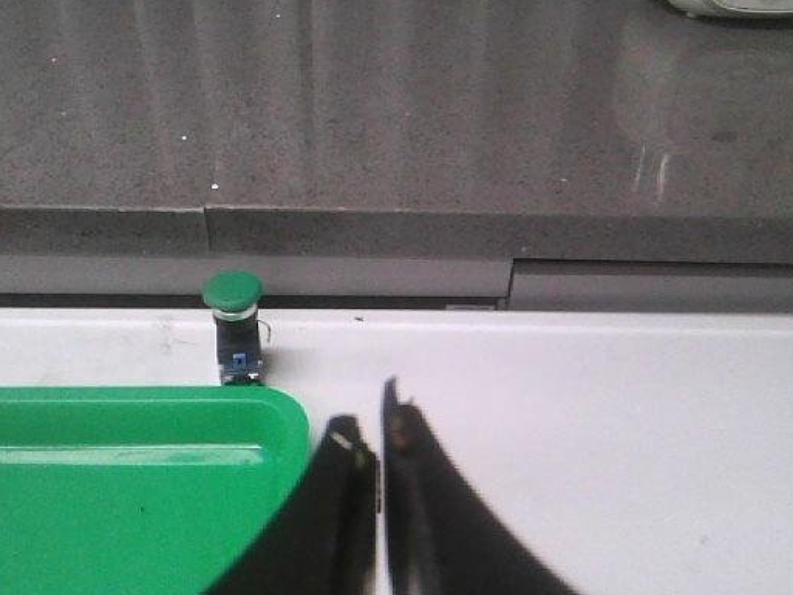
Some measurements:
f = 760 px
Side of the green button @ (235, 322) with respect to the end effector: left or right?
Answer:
Left.
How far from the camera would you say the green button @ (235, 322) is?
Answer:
About 49.1 centimetres.
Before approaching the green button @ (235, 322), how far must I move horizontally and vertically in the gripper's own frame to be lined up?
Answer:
Left by 8.8 centimetres, then down by 13.9 centimetres.
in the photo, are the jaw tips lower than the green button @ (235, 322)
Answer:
Yes.
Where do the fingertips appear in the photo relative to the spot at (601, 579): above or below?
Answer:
Above.
